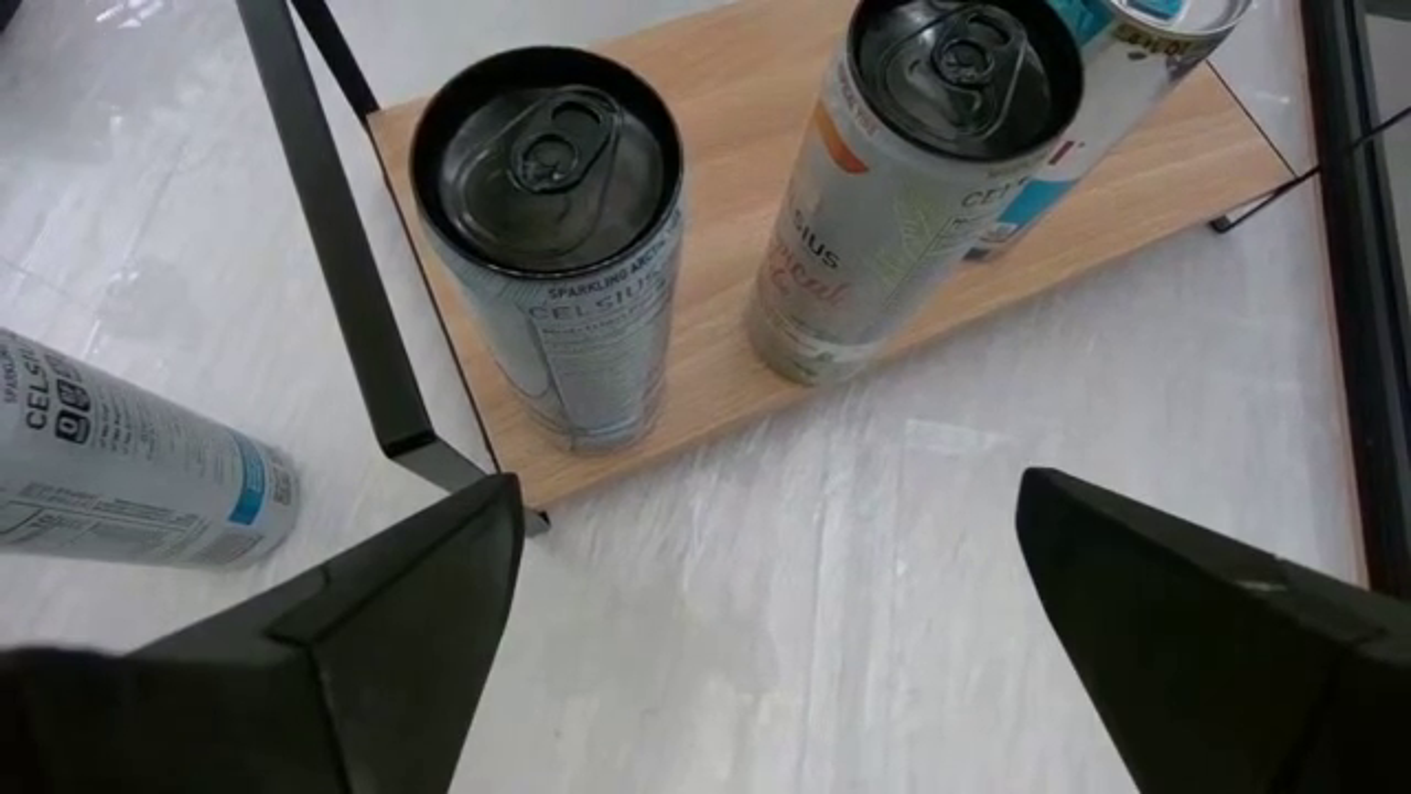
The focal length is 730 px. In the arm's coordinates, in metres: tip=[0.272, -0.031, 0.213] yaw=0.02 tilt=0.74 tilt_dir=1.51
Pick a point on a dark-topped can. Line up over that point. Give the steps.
Dark-topped can: at (953, 80)
Where the gripper would land: (690, 628)
Offset right in the image ≈ 0.044 m
Offset up in the image ≈ 0.101 m
Image right, in the arm's axes = (cos(yaw), sin(yaw)) = (cos(0.02), sin(0.02)) = (1.000, 0.020)
Image up, in the arm's axes = (-sin(yaw), cos(yaw)) = (-0.020, 1.000)
Move = offset right × image right + offset up × image up = 0.044 × (1.000, 0.020) + 0.101 × (-0.020, 1.000) = (0.042, 0.102) m
New position = tip + move = (0.272, -0.031) + (0.042, 0.102) = (0.314, 0.071) m
Distance to move = √(0.042² + 0.102²) = 0.110 m
Lined up to begin with (within 0.02 m)? 0.110 ≥ 0.02, so no
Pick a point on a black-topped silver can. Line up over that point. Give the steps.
Black-topped silver can: at (545, 146)
Where the gripper would land: (690, 628)
Offset right in the image ≈ -0.042 m
Offset up in the image ≈ 0.079 m
Image right, in the arm's axes = (cos(yaw), sin(yaw)) = (cos(0.02), sin(0.02)) = (1.000, 0.020)
Image up, in the arm's axes = (-sin(yaw), cos(yaw)) = (-0.020, 1.000)
Move = offset right × image right + offset up × image up = -0.042 × (1.000, 0.020) + 0.079 × (-0.020, 1.000) = (-0.044, 0.078) m
New position = tip + move = (0.272, -0.031) + (-0.044, 0.078) = (0.228, 0.047) m
Distance to move = √((-0.044)² + 0.078²) = 0.090 m
Lined up to begin with (within 0.02 m)? 0.090 ≥ 0.02, so no
